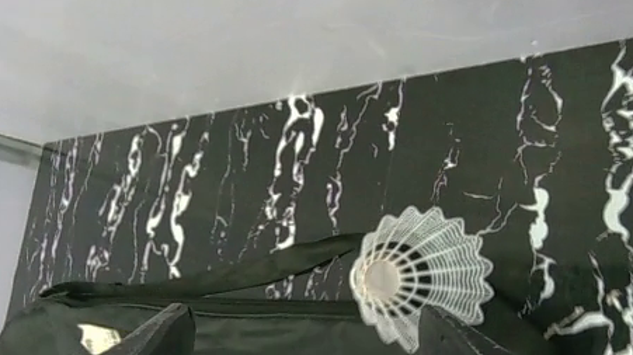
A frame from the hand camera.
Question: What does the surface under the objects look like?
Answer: It is a black, marble-patterned surface with white veins.

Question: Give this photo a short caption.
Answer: Shuttlecock beside a dark bag-like item

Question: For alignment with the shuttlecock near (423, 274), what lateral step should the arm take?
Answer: 0.052m right

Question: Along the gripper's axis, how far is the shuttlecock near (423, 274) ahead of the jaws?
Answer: 0.074m

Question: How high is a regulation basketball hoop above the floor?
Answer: A regulation basketball hoop is 10 feet, or about 3.05 metres, above the floor.

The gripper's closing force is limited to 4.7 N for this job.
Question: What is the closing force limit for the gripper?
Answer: The closing force is limited to 4.7 N.

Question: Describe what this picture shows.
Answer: A pale shuttlecock lies next to a dark, soft, bag-like item on a black surface with white veins, seen from a gripper's camera.

